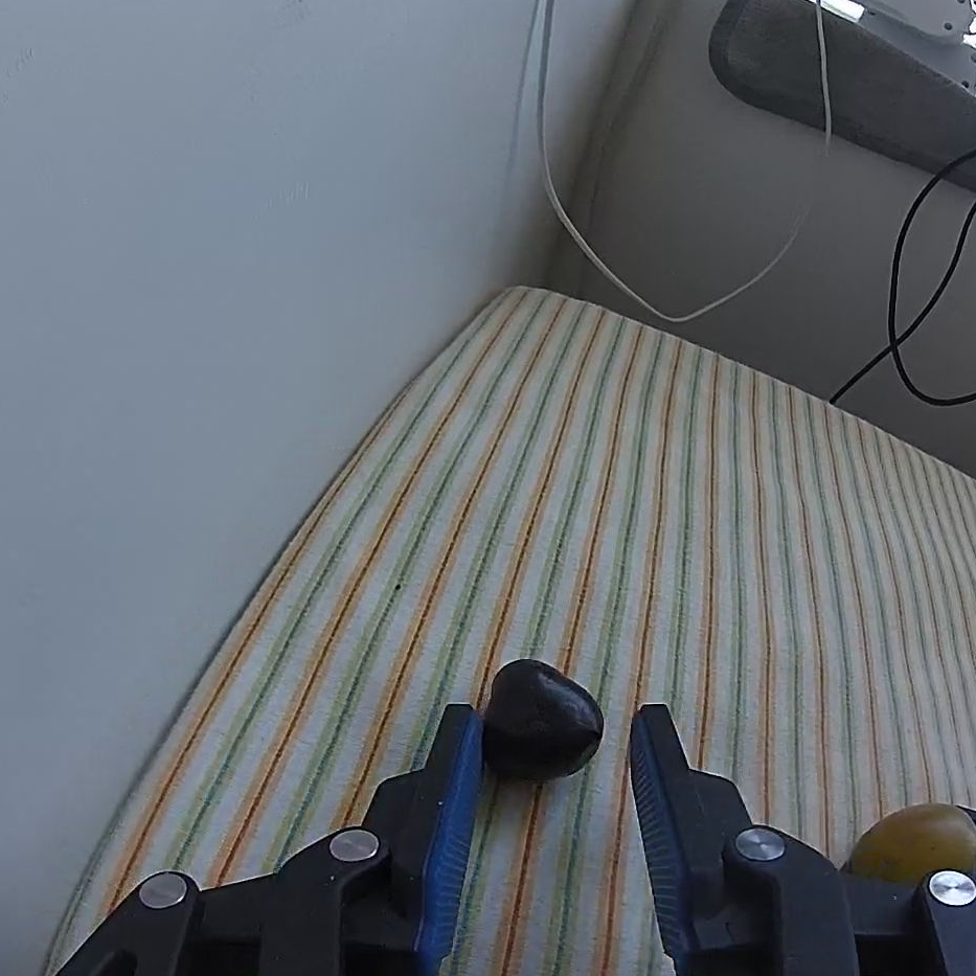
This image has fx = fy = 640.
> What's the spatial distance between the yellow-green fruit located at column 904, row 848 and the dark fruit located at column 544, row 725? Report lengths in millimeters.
approx. 85 mm
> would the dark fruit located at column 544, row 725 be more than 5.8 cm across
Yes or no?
no
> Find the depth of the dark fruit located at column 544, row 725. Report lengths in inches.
approx. 4.7 in
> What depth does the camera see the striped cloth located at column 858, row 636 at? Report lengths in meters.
approx. 0.182 m
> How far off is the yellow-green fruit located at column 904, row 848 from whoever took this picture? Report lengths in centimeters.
approx. 11.6 cm
